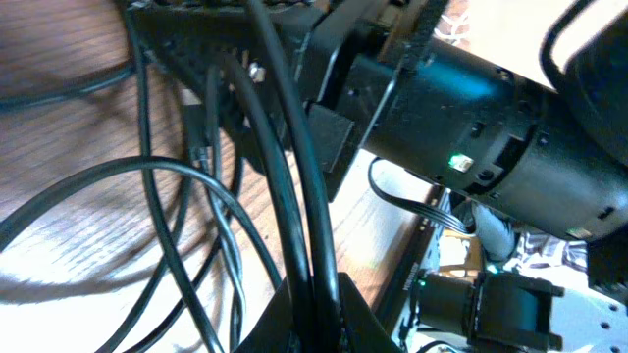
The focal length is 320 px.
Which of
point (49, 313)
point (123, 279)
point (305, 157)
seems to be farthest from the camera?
point (123, 279)

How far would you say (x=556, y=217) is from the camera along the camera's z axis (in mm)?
120

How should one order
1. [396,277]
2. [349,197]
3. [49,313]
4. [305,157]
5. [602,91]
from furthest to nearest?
[396,277], [349,197], [49,313], [602,91], [305,157]

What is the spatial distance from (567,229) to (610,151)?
0.037 m

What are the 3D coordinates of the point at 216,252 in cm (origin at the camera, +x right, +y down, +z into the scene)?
(-5.7, 4.3, 18.0)

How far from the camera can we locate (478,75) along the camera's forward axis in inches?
4.50

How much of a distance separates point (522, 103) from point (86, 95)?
166 mm

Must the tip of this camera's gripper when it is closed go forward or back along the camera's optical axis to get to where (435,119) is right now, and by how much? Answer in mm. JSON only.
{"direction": "forward", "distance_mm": 20}

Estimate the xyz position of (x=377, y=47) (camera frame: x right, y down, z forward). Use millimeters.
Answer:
(18, -38, 93)

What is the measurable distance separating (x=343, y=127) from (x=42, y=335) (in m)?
0.136

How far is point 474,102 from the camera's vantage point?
112mm

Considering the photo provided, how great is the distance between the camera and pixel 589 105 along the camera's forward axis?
98 millimetres

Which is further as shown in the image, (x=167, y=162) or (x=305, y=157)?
(x=167, y=162)

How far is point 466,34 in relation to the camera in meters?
0.582

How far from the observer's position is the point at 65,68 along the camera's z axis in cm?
11.9

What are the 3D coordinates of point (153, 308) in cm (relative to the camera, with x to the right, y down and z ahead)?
(-7.9, 6.4, 15.3)

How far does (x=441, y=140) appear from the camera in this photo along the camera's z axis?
0.385 ft

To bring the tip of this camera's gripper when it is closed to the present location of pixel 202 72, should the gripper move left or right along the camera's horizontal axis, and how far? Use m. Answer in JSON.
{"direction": "left", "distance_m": 0.041}

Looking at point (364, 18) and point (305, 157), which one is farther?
point (364, 18)

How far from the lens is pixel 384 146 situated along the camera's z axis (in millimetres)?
126

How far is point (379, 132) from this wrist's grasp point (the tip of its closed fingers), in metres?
0.063

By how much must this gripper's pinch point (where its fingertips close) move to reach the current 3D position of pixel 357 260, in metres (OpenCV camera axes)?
(0.043, 0.052, 0.231)

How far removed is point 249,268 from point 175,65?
0.430 ft

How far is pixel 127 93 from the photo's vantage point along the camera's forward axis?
138 mm

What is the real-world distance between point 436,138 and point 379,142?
2.1 cm

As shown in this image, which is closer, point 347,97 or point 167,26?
point 347,97
